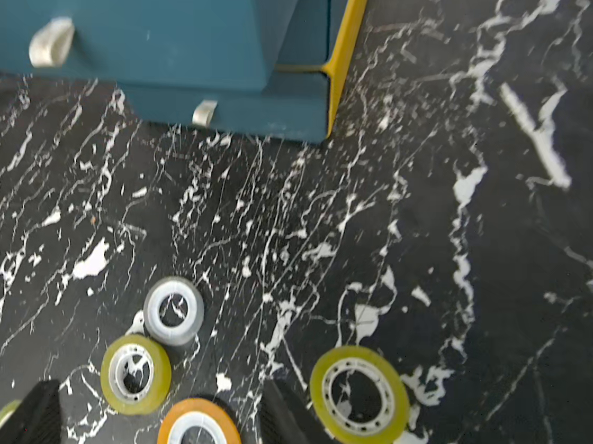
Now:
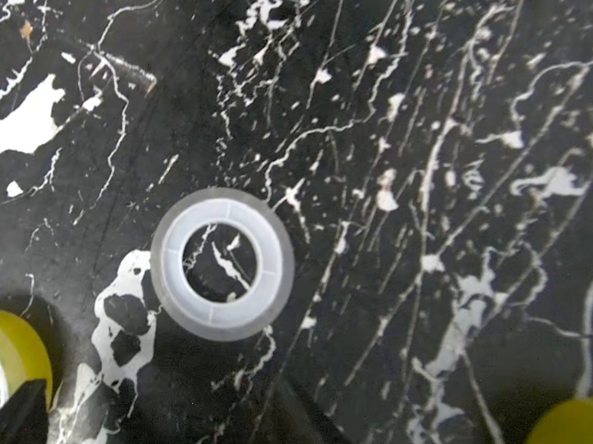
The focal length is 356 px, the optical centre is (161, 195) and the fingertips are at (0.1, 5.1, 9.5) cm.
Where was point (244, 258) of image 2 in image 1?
[184, 307]
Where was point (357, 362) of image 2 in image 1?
[235, 348]
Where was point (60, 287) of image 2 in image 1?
[110, 332]
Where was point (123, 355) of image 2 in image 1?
[136, 359]
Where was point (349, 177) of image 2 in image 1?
[230, 263]
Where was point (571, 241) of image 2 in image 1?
[330, 278]
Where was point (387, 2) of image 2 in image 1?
[243, 179]
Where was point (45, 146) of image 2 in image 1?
[102, 271]
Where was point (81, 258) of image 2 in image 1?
[118, 318]
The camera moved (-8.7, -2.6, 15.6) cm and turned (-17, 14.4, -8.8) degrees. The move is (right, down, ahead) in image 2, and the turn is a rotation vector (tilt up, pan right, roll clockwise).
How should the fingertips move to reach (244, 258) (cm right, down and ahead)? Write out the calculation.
Same point in image 1: (184, 307)
Lens distortion: small
Without the rotation = (184, 307) rotated by (17, -14.4, 8.8) degrees = (85, 194)
Disparity in x = 85 − 244 = -159 px
Pixels from centre = 85 − 161 = -76 px
Depth = (focal length × move right − pixels from centre × move ahead) ÷ disparity = (356 × (-8.7) − (-76) × 15.6) ÷ (-159) = (-3097.2 − (-1185.6)) ÷ (-159) = -1911.6 ÷ (-159) = 12.0 cm
Right of the camera = (x − centre x) × depth ÷ focal length = (244 − 161) × 12.0 ÷ 356 = 2.8 cm
Down from the camera = (y − centre y) × depth ÷ focal length = (258 − 195) × 12.0 ÷ 356 = 2.1 cm
Offset = (right, down, depth) − fingertips = (2.8, 2.1, 12.0) − (0.1, 5.1, 9.5) = (2.7, -3.0, 2.5) cm
Between the fingers? no
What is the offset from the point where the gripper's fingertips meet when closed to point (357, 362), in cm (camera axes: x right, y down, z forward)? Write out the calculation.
Same point in image 1: (235, 348)
Lens distortion: small
Without the rotation = (235, 348) rotated by (17, -14.4, 8.8) degrees = (128, 235)
Disparity in x = 128 − 357 = -229 px
Pixels from centre = 128 − 161 = -33 px
Depth = (focal length × move right − pixels from centre × move ahead) ÷ disparity = (356 × (-8.7) − (-33) × 15.6) ÷ (-229) = (-3097.2 − (-514.8)) ÷ (-229) = -2582.4 ÷ (-229) = 11.3 cm
Right of the camera ≈ 6.3 cm
Down from the camera ≈ 5.0 cm
Offset = (right, down, depth) − fingertips = (6.3, 5.0, 11.3) − (0.1, 5.1, 9.5) = (6.2, -0.1, 1.8) cm
Between the fingers? no
